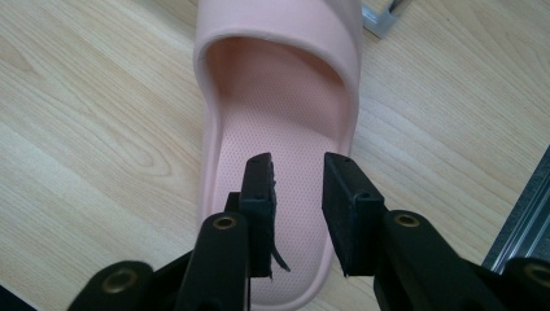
Q1. Is the spot at pixel x=505, y=223 less than 160 millimeters from the camera? Answer in JSON.
A1. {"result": false}

Q2. What's the range from the camera to the spot at pixel x=79, y=83 (mm)? Answer in JSON.
A2. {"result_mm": 195}

Q3. In the actual world, the spot at pixel x=343, y=289 is how far from the spot at pixel x=511, y=97 (mm)? Answer in JSON.
A3. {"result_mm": 192}

Q4. distance camera the spot at pixel x=20, y=170
In mm, please. Answer in JSON.
A4. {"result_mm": 188}

Q5. How far into the scene is the spot at pixel x=511, y=97, counting from the camera (mm)? Answer in JSON.
A5. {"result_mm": 214}

Q6. how far is it the spot at pixel x=20, y=170 to the spot at pixel x=79, y=83
In mm, please. Answer in JSON.
A6. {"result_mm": 70}

Q7. From where this photo was taken, how far away is the spot at pixel x=542, y=109 (mm)? Answer in JSON.
A7. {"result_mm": 214}

